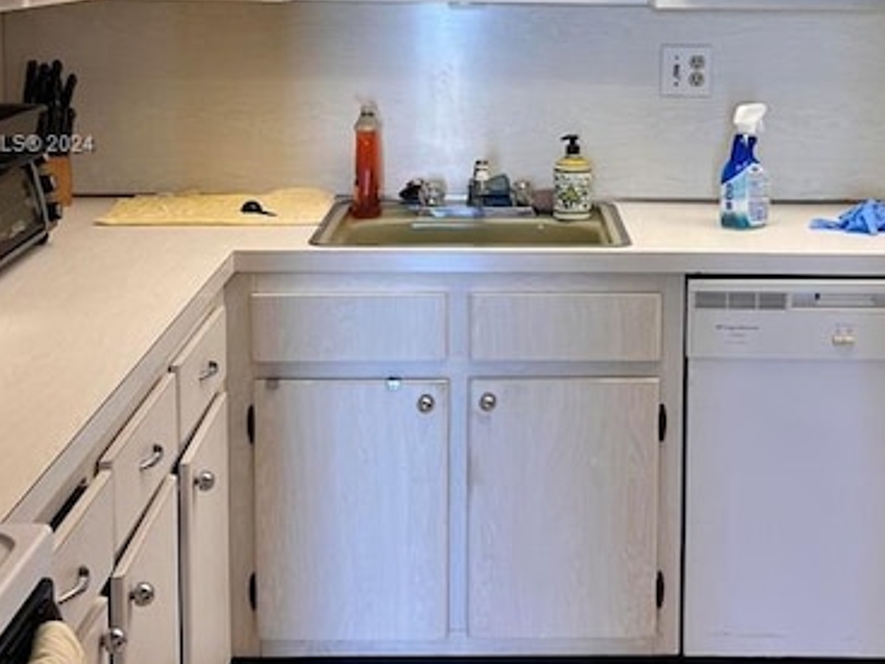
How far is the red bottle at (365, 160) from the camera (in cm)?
303.7
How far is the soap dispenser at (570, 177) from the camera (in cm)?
302.2
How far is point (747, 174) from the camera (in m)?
2.887
